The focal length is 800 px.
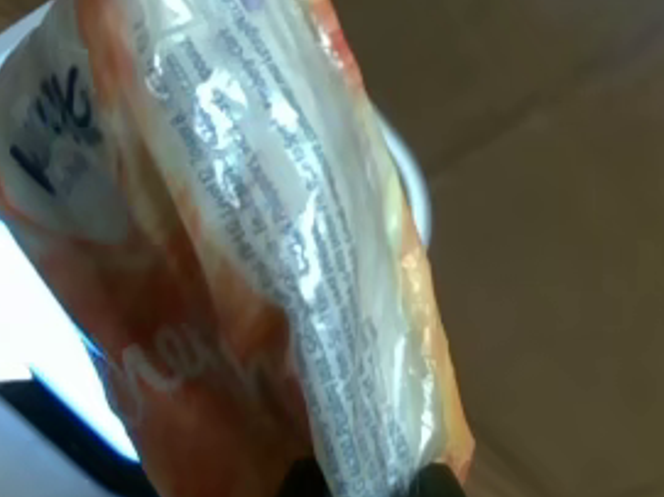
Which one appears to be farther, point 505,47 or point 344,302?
point 505,47

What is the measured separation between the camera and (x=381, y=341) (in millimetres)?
89

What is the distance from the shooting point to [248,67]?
3.16 inches

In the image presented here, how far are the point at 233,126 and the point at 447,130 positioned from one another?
16.2cm

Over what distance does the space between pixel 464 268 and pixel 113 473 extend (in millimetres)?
153

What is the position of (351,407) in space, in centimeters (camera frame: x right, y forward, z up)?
(0.2, 8.3, -1.6)

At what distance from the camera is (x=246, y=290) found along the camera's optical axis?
82mm

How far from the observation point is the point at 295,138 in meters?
0.082

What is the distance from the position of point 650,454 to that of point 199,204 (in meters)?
0.252

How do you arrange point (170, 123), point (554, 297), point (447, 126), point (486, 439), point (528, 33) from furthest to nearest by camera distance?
point (486, 439) > point (554, 297) > point (447, 126) > point (528, 33) > point (170, 123)

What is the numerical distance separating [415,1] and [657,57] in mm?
65

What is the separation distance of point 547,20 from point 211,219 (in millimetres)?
147

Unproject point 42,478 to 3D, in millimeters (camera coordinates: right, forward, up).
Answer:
(-47, 135, -37)

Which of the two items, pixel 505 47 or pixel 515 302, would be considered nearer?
pixel 505 47

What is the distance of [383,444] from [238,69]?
4.2 centimetres

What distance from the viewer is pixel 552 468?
0.299 m

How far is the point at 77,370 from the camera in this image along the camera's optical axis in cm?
13.7

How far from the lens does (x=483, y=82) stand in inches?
8.57

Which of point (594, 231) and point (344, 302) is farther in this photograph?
point (594, 231)

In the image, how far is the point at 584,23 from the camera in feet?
0.638

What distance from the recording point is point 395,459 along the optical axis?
0.286 feet

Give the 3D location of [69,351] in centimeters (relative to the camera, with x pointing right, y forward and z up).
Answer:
(-4.3, 13.7, -1.7)

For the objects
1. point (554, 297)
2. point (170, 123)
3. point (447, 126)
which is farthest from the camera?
point (554, 297)
